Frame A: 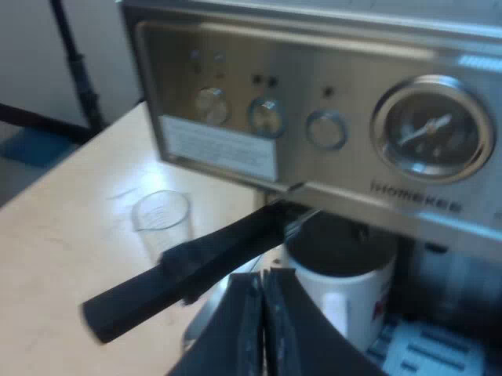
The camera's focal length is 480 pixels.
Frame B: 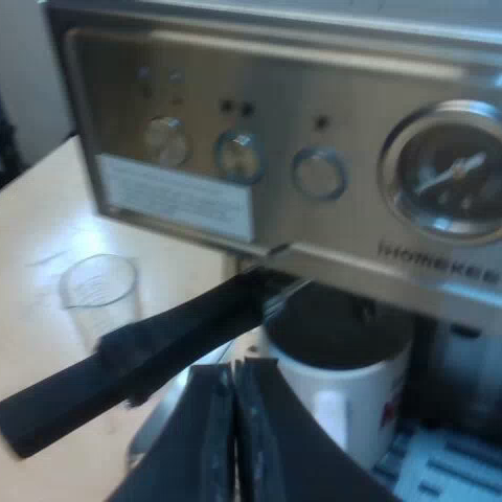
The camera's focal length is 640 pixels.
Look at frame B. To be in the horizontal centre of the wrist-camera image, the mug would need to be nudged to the left.
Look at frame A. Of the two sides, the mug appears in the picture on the right.
